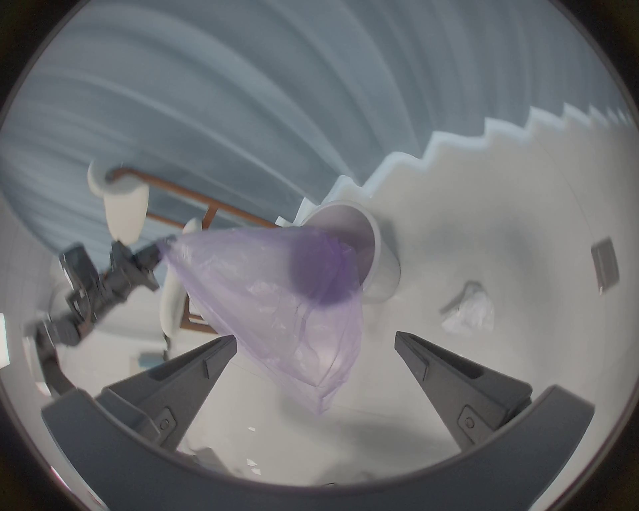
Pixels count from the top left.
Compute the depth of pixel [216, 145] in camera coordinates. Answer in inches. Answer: 18.2
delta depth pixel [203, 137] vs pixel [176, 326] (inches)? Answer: 4.1
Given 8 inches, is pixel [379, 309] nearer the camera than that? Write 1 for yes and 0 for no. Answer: 0
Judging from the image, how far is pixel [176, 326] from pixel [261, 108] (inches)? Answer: 24.3
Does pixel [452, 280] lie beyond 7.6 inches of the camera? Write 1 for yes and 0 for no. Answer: 1
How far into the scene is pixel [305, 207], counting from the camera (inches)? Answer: 31.2
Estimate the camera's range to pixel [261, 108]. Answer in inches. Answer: 14.9
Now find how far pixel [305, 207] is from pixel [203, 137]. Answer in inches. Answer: 20.0
